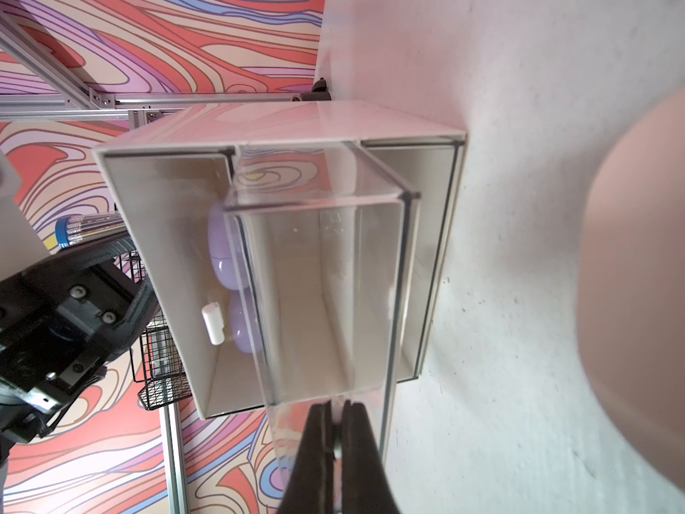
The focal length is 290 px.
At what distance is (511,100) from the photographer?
10.0cm

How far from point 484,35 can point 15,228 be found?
0.897 feet

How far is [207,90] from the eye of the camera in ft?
1.96

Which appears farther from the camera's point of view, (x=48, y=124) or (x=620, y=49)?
(x=48, y=124)

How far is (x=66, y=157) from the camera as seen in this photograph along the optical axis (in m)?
0.58

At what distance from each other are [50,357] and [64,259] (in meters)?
0.06

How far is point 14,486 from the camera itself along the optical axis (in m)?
0.57

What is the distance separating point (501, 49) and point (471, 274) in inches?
3.22

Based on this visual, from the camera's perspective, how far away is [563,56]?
0.08 m

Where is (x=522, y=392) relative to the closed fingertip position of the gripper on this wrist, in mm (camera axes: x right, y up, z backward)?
(67, 3, -12)

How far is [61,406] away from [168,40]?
0.53 meters

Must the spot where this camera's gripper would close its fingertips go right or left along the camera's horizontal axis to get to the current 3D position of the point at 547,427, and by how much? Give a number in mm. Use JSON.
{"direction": "right", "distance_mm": 69}

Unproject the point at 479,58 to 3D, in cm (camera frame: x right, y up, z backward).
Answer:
(5.4, 7.3, -11.4)

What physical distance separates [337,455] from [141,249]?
105mm

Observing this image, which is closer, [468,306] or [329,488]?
[329,488]

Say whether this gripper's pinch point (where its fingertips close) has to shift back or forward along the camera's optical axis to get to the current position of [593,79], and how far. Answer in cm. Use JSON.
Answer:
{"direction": "back", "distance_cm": 2.1}

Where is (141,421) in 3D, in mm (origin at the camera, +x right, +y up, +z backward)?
(-420, -321, -604)

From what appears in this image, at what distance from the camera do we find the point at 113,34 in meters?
0.45

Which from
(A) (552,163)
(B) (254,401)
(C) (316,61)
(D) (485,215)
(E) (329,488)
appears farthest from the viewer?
(C) (316,61)

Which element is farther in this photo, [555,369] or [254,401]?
[254,401]

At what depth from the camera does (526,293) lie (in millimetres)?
102

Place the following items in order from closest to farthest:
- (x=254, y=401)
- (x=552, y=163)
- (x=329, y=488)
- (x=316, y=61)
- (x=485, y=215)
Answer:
(x=329, y=488)
(x=552, y=163)
(x=485, y=215)
(x=254, y=401)
(x=316, y=61)

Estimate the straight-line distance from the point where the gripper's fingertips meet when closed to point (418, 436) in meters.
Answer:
0.15

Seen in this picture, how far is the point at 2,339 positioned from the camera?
14.8 centimetres

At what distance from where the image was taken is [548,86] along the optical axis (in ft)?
0.28

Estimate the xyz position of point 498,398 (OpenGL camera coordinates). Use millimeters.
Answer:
(66, -56, -121)

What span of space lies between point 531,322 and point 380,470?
7.2 centimetres
